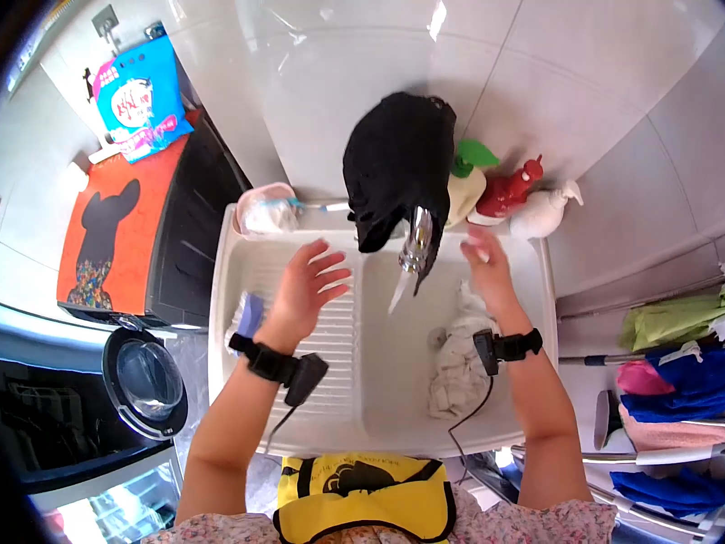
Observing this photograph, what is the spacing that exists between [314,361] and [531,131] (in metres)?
0.462

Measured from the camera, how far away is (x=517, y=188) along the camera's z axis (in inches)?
16.59

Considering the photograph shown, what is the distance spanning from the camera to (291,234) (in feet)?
1.838

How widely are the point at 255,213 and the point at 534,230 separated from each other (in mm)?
591

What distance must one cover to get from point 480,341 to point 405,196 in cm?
26.0

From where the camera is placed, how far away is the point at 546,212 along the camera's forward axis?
44.9cm

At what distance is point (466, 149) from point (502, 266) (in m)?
0.170

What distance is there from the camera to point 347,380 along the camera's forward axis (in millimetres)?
563

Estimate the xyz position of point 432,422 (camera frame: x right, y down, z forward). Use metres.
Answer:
(0.171, 0.386, 0.624)

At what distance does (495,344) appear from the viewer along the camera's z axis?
36.6cm

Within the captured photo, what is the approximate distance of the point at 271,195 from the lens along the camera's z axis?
0.552 m

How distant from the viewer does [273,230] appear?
1.780 ft

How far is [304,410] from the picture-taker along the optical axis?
0.517 metres

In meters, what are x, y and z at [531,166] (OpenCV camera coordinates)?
(0.264, -0.168, 0.359)

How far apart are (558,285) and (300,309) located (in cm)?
58.1

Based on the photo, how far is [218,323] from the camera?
0.544 meters

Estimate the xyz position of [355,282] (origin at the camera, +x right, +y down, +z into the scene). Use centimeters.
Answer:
(-1.7, 2.4, 63.9)

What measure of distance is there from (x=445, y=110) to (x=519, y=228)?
414mm
